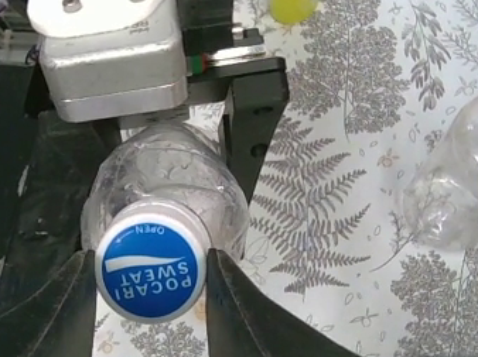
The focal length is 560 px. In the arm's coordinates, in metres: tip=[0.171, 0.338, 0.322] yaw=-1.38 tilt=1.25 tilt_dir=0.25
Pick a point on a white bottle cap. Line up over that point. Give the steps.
White bottle cap: pixel (152, 250)
Where the gripper would land: (152, 263)
Error right in the image ≈ 0.002 m
Error up in the image ≈ 0.000 m
Image right, in the arm's axes = (cos(yaw), sin(yaw)) = (cos(-1.38), sin(-1.38)) = (0.190, -0.982)
Image up, in the arm's axes = (-sin(yaw), cos(yaw)) = (0.982, 0.190)
Move = error right × image right + error up × image up = 0.002 × (0.190, -0.982) + 0.000 × (0.982, 0.190) = (0.000, -0.002) m
Goal = tip + move = (0.171, 0.338) + (0.000, -0.002) = (0.171, 0.336) m
Distance to move = √(0.000² + (-0.002)²) = 0.002 m
Lined up already (within 0.02 m)? 0.002 < 0.02, so yes
